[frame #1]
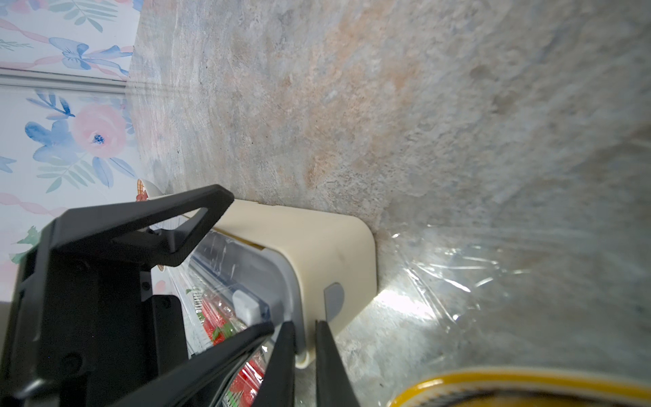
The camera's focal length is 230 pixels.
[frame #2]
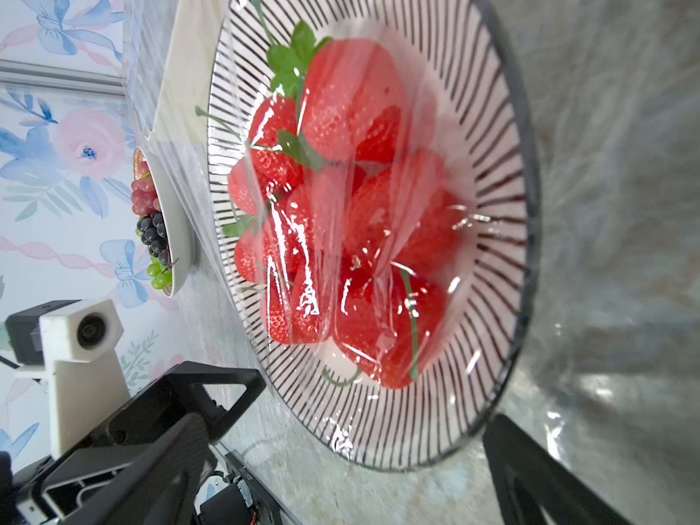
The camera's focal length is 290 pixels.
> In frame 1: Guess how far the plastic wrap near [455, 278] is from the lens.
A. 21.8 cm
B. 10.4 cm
B
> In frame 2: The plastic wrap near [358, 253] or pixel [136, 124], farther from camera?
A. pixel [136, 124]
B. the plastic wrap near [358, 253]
A
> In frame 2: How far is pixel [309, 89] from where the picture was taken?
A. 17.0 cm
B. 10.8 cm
B
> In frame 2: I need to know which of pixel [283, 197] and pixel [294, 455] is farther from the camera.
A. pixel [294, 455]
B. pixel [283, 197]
A
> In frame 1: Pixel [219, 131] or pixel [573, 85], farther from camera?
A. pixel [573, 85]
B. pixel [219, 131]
B
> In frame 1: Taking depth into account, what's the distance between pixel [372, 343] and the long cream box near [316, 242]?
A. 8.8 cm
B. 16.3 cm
A
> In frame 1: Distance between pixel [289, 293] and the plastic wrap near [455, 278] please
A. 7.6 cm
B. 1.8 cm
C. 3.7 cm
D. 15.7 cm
A
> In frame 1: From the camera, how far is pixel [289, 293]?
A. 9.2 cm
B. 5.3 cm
A
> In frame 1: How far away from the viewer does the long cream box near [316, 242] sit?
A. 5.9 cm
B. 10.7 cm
B
